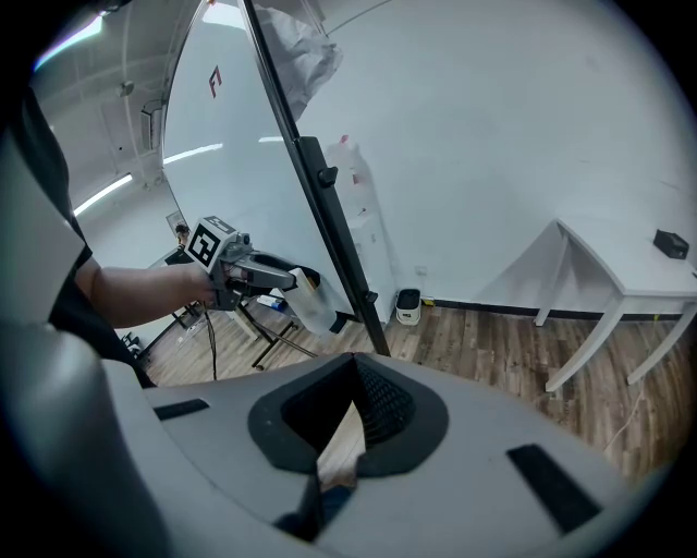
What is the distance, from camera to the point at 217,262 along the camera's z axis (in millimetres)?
214

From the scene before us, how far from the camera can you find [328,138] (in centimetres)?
94.4

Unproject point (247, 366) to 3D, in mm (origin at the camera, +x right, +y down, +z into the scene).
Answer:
(-1078, 948, 1415)

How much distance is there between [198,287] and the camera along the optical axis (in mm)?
237

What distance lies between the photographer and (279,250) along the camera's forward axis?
0.35m

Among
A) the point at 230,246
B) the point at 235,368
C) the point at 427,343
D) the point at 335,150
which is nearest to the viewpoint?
the point at 230,246

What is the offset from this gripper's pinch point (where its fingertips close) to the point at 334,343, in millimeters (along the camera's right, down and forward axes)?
(-141, 546, 1267)

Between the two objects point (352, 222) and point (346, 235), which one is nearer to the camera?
point (346, 235)

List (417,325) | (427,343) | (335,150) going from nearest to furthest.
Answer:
(335,150) → (427,343) → (417,325)

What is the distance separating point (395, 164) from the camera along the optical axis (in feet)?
2.92

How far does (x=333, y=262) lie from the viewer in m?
0.27

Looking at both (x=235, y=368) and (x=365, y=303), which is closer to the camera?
(x=365, y=303)

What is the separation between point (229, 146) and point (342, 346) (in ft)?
4.61

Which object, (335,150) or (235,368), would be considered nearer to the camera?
(335,150)

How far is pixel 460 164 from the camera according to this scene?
0.72 metres

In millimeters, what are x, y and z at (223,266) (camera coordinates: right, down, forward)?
(-203, -14, 223)

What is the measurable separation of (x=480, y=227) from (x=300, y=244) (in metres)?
1.08

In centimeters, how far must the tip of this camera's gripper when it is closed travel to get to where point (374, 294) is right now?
19.4

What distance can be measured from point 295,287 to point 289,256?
9.7cm

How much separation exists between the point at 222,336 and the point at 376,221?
2.54 metres

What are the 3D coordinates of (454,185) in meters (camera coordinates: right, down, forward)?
(0.599, -0.522, 0.801)

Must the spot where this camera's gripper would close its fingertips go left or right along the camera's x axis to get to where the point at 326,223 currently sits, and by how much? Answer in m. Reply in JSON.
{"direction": "left", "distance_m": 0.028}

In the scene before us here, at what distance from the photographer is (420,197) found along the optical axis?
0.94 m

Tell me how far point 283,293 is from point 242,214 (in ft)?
0.78

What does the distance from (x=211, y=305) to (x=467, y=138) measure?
1.24 meters

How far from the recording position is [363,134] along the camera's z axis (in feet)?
2.79

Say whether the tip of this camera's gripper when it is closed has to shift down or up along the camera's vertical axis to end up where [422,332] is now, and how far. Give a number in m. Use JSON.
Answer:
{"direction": "down", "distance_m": 0.396}
